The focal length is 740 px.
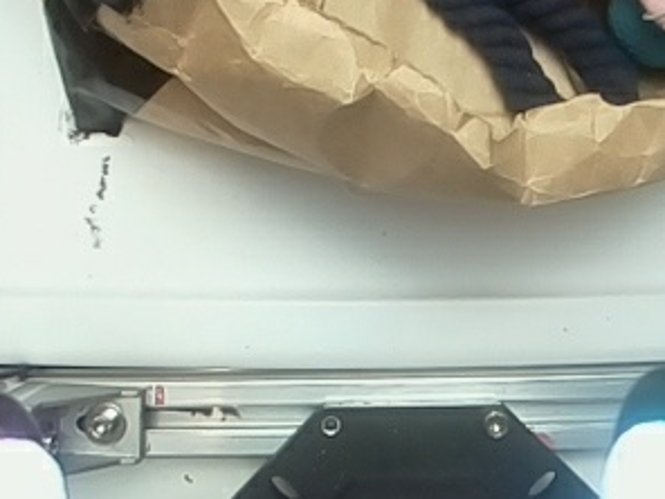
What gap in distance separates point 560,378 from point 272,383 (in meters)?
0.11

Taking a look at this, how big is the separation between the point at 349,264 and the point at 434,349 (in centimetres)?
4.5

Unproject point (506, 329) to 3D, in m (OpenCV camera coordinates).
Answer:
(0.065, 0.030, 0.283)

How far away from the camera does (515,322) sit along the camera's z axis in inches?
11.13

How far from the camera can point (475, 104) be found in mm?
283

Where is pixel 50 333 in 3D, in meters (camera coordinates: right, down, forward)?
(-0.107, 0.032, 0.282)

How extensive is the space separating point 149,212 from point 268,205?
0.149 ft

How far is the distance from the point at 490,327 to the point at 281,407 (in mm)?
85

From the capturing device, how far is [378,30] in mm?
285

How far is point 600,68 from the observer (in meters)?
0.27

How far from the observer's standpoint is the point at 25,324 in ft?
0.92

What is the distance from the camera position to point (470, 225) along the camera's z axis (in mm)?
282

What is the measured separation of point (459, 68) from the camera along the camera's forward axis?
0.28 metres

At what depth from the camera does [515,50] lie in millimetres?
276

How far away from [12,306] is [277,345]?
0.336ft

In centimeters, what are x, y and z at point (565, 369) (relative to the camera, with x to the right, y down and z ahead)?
(8.8, 4.6, 28.8)

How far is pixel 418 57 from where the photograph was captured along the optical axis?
0.935 ft

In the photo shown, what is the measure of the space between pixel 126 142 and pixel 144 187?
0.02 metres
